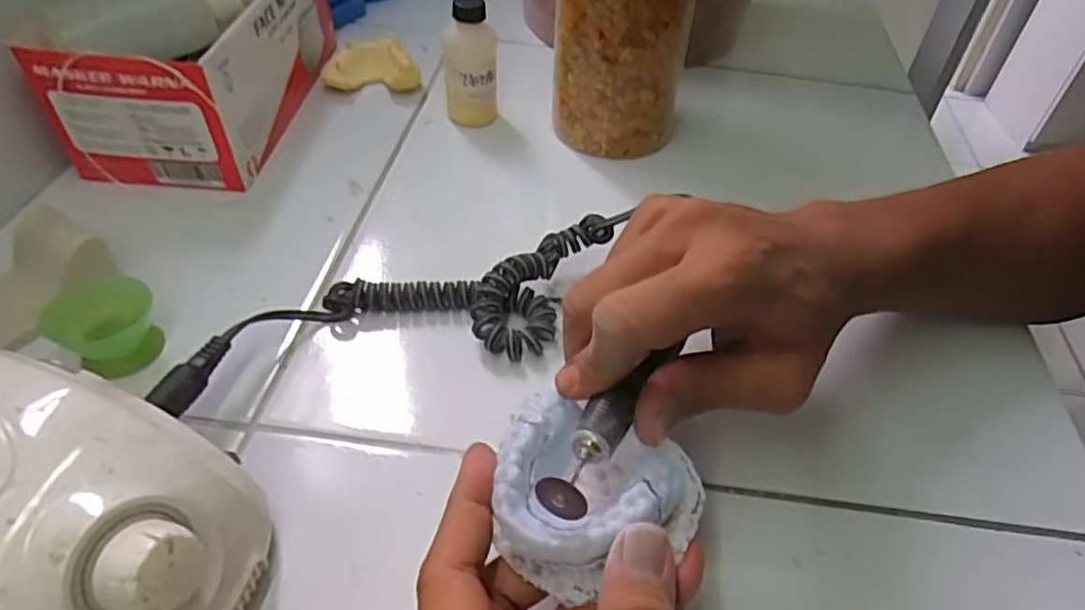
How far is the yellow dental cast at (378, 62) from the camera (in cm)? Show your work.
Endpoints: (320, 74), (422, 76)
Real span ≈ 7.8 cm
Span in the image = √((422 − 320)² + (76 − 74)²) = 102 px
Focal length ≈ 680 px
Distance = focal length × real span / span in the image = 680 × 7.8 / 102 = 52.0 cm
